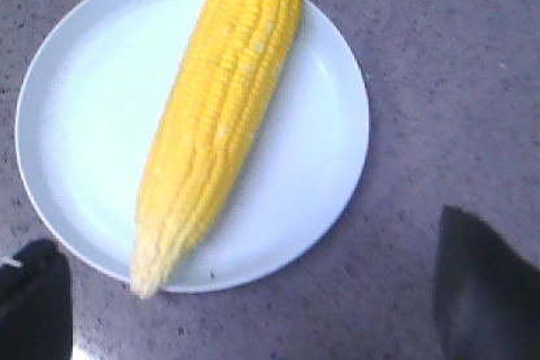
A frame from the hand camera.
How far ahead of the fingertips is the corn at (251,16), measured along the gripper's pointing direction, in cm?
Around 21.3 cm forward.
